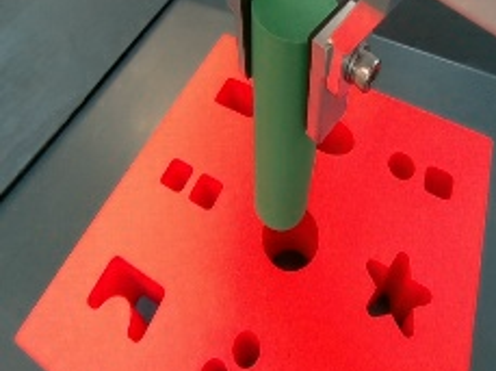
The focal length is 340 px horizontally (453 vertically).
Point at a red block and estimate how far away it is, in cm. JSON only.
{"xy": [176, 311], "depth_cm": 19.0}
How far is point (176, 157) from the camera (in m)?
0.242
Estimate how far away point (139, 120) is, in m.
0.328
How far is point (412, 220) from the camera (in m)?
0.212
